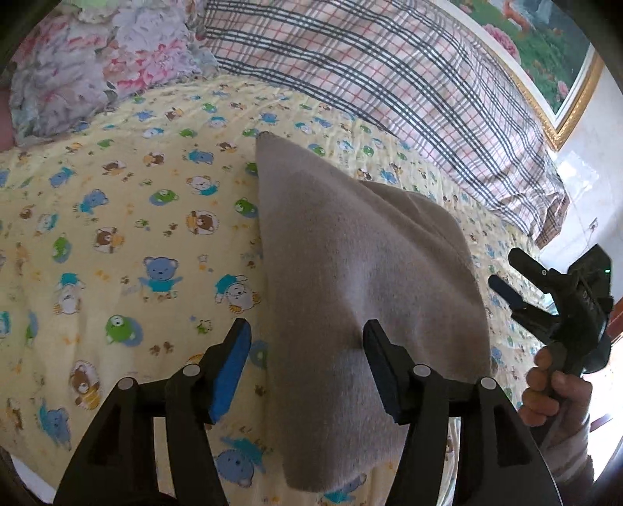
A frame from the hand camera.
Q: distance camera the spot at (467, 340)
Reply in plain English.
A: About 16.4 centimetres.
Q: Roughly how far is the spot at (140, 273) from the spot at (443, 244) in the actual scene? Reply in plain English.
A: It's about 27.1 centimetres.
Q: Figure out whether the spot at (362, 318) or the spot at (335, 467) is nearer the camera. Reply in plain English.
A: Going with the spot at (335, 467).
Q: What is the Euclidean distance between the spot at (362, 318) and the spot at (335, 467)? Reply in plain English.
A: 9.1 centimetres or so.
